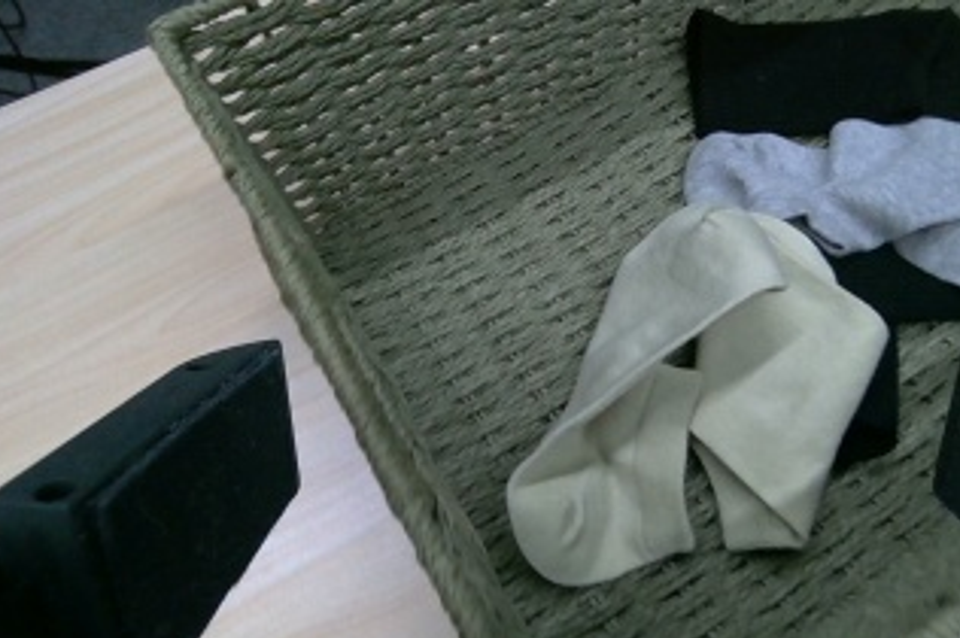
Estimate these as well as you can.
Operator: Hey, quick question: would the beige socks at (718, 396) be too wide for the gripper if the fingers open to 0.22 metres?
Robot: no
Operator: Can you tell me if the grey socks at (931, 208) is right or left of the beige socks at (718, 396) in this shot?
Robot: right
Operator: With the beige socks at (718, 396) as the reference, is the black cloth at (840, 71) down or up on screen?
Robot: up
Operator: Starting from the grey socks at (931, 208), which way in the image do you go to reach the beige socks at (718, 396): up or down?
Robot: down
